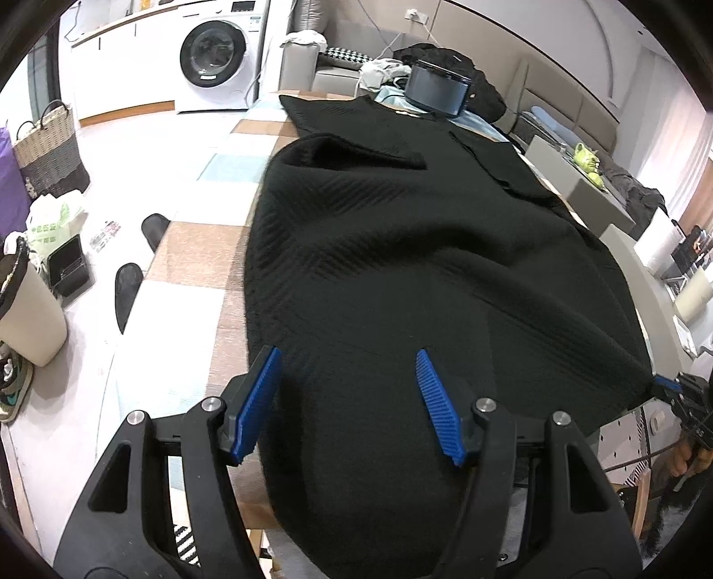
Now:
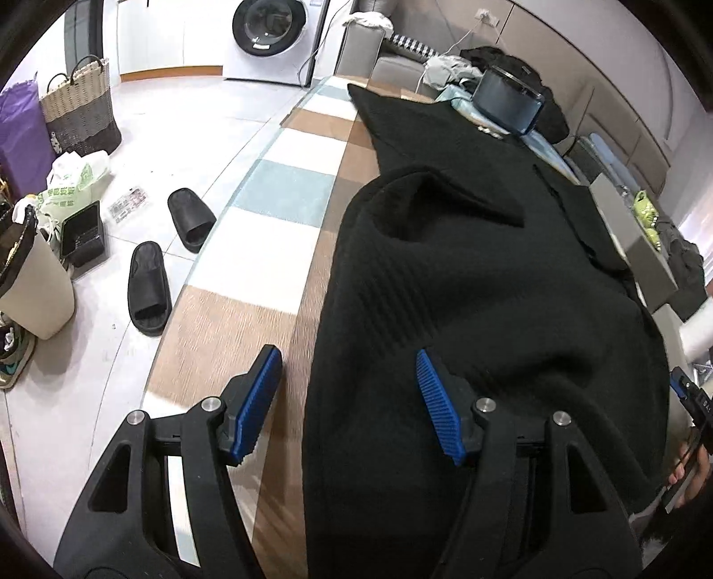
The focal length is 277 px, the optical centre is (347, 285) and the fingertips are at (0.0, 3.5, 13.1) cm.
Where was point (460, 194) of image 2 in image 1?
[358, 149]
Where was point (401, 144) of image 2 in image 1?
[316, 128]
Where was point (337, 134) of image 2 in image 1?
[270, 132]
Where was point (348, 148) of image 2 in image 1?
[279, 139]
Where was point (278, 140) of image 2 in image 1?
[226, 142]
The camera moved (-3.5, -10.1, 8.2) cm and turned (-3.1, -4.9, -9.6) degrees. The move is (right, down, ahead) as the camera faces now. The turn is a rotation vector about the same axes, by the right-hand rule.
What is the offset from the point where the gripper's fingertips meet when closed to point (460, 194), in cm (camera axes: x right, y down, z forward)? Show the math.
In image 1: (358, 149)
Lens distortion: too large to triangulate
Depth ≈ 24.0 cm
Right of the camera ≈ 10.8 cm
Down from the camera ≈ -8.7 cm
From the fingertips = (right, down, depth) − fingertips = (10.8, -8.7, 24.0) − (0.0, 3.5, 13.1) = (10.8, -12.2, 10.9) cm
Is that point where the fingertips would close? no
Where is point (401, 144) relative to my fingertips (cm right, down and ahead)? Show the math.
In image 1: (316, 128)
Lens distortion: too large to triangulate
Depth ≈ 28.5 cm
Right of the camera ≈ 6.2 cm
Down from the camera ≈ -16.2 cm
From the fingertips = (right, down, depth) − fingertips = (6.2, -16.2, 28.5) − (0.0, 3.5, 13.1) = (6.2, -19.7, 15.4) cm
Is that point where the fingertips would close? no
